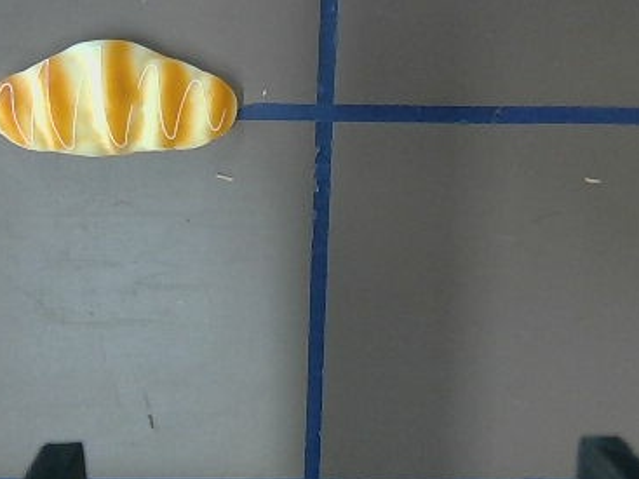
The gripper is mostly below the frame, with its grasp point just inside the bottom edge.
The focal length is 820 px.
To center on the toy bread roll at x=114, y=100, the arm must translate left.
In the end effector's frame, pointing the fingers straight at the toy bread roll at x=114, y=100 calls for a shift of 0.103 m to the left and 0.064 m up.
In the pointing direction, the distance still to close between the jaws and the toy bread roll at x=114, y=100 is 0.289 m.
